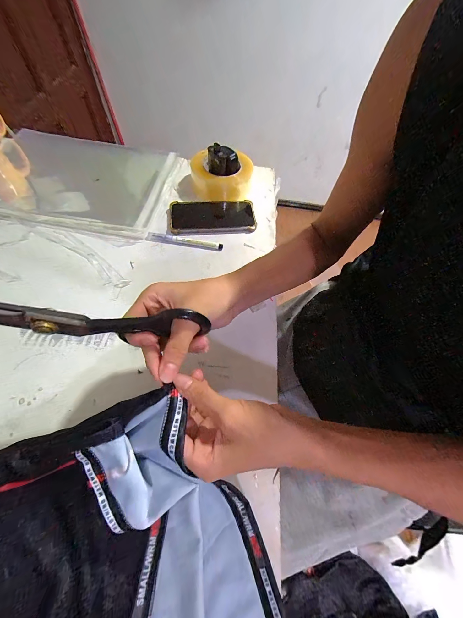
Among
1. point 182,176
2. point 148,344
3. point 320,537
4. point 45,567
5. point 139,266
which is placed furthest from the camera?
point 182,176

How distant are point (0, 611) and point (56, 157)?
0.756 metres

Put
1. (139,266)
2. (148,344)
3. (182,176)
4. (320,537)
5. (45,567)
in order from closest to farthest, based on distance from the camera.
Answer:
(148,344) < (45,567) < (320,537) < (139,266) < (182,176)

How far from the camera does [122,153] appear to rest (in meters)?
0.574

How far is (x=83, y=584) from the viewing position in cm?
23.4

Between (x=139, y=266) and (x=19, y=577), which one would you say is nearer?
(x=19, y=577)

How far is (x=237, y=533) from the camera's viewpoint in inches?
10.28

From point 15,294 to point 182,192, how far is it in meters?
0.362

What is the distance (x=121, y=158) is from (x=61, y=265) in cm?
32.8

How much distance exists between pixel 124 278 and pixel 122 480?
11.65 inches

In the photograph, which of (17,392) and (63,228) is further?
(63,228)

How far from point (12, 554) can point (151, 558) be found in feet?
0.443

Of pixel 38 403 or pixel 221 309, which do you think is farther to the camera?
pixel 38 403

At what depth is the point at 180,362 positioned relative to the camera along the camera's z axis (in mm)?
214

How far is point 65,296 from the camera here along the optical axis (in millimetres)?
378

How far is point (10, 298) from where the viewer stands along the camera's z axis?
376 millimetres

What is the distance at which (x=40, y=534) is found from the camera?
0.247 m

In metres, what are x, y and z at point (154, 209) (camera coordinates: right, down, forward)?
(-0.153, -0.197, 0.480)

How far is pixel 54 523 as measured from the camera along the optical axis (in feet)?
0.826

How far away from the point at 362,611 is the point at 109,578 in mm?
952

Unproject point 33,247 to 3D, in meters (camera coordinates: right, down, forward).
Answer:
(-0.346, -0.107, 0.426)

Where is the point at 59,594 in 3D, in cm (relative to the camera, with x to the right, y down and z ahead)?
(-16.2, 26.9, 22.9)

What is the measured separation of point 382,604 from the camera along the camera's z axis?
737mm
